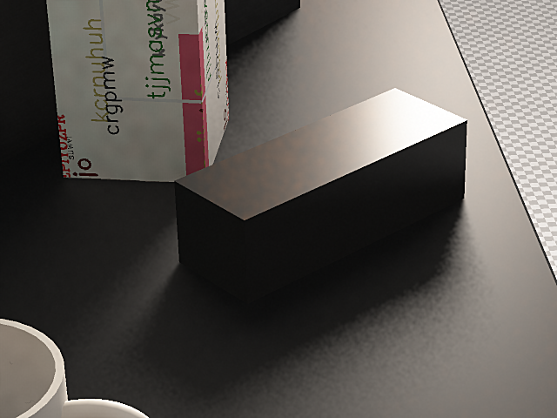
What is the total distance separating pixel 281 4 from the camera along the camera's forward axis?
1028 mm

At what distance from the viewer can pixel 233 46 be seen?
0.99m

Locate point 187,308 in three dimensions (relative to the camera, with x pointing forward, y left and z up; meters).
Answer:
(0.749, 0.040, -0.044)

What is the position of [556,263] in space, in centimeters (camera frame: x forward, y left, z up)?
(219.2, -36.2, -7.1)

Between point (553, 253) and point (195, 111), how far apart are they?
1.45 metres

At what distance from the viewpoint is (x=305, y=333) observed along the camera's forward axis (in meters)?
0.73

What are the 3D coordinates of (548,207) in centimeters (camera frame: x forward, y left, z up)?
(231.9, -37.2, 0.2)

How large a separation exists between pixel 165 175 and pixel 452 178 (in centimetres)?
14.4

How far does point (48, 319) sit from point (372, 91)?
0.27 meters

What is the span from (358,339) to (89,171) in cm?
19.8

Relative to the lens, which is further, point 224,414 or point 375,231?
point 375,231

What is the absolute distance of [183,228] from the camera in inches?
30.35

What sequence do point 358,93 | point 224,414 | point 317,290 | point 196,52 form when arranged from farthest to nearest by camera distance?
1. point 358,93
2. point 196,52
3. point 317,290
4. point 224,414

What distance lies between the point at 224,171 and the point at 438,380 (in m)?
0.15

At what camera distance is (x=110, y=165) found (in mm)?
850

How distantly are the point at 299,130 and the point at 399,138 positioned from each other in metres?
0.05

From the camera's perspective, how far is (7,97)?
86.3 cm

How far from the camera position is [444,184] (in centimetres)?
81.6

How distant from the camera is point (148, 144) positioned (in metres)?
0.84

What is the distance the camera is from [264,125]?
0.90 meters

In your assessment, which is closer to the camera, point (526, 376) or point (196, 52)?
point (526, 376)

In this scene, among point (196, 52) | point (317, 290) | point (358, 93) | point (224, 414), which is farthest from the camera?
point (358, 93)

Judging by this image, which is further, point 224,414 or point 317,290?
point 317,290
